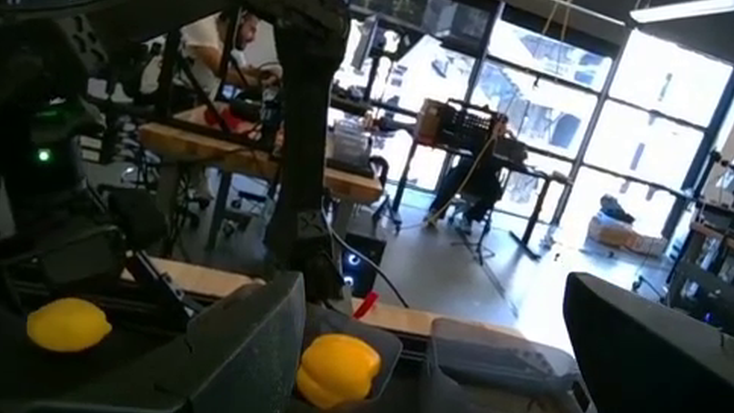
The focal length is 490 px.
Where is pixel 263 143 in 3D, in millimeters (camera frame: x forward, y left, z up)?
(1683, 344, 211)

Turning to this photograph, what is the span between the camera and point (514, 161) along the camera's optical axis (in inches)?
168.45

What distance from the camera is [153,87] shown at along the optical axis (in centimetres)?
188.7

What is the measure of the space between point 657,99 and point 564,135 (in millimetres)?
967

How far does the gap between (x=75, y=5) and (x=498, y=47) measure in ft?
14.83

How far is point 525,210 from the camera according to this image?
4746 mm

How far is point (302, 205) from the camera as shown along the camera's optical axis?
560 mm

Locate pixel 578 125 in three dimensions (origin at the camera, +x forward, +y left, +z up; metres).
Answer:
(4.645, -2.055, 0.789)

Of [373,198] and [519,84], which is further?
[519,84]

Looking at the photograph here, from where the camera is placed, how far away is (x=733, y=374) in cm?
6.0

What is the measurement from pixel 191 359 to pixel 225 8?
439 mm

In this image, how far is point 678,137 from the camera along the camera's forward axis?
4.67 metres

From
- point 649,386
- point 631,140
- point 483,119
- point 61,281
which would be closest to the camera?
point 649,386

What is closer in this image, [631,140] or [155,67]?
[155,67]

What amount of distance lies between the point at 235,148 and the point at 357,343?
1205mm

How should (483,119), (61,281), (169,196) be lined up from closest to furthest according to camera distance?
(61,281) → (169,196) → (483,119)

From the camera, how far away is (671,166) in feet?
15.55

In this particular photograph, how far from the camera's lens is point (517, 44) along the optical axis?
447.6 centimetres

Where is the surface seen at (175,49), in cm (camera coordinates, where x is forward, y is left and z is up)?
(181.1, 68.0, 56.0)

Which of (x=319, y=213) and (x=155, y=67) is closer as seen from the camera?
(x=319, y=213)

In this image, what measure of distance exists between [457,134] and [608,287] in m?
4.18

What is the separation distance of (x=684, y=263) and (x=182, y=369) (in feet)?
13.12

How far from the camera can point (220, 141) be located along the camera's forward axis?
5.383ft
